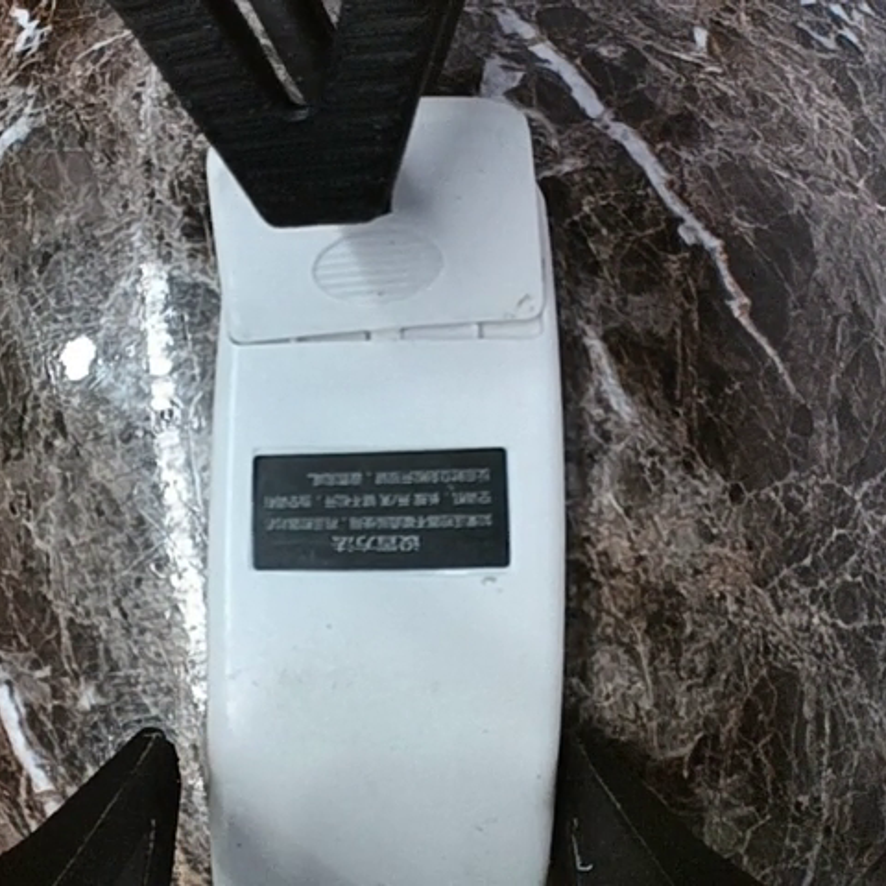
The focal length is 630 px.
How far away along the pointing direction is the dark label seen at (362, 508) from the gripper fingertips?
about 15 mm
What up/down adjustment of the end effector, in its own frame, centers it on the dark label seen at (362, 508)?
up by 41 mm
